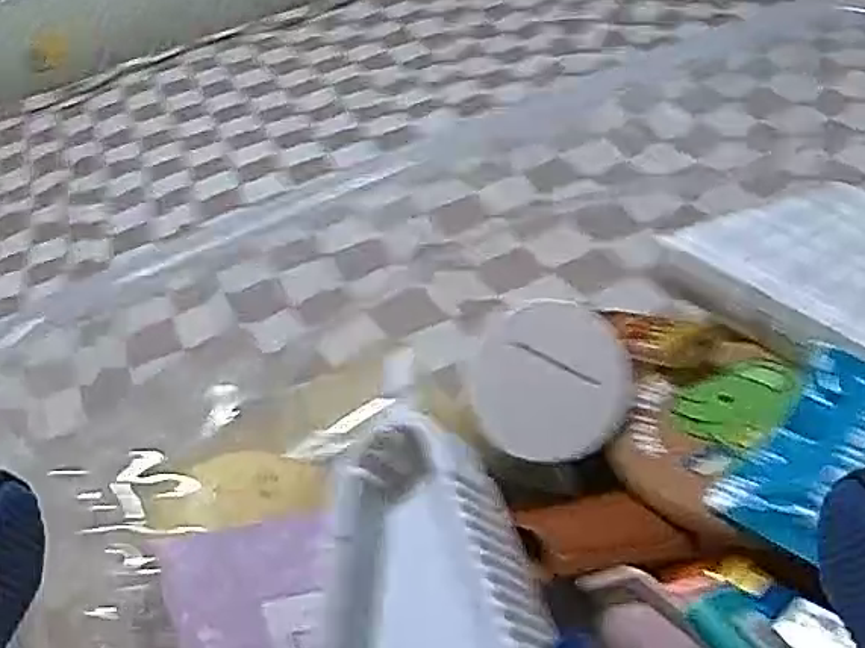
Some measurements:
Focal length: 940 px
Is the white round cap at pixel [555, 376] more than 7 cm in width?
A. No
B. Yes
A
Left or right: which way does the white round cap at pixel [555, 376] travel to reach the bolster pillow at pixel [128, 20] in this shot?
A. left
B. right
A
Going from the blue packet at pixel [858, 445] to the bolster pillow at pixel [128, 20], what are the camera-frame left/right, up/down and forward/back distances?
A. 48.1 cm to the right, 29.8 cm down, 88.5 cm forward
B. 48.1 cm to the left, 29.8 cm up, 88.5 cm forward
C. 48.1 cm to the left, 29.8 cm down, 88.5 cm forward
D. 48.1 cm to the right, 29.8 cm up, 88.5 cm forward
B
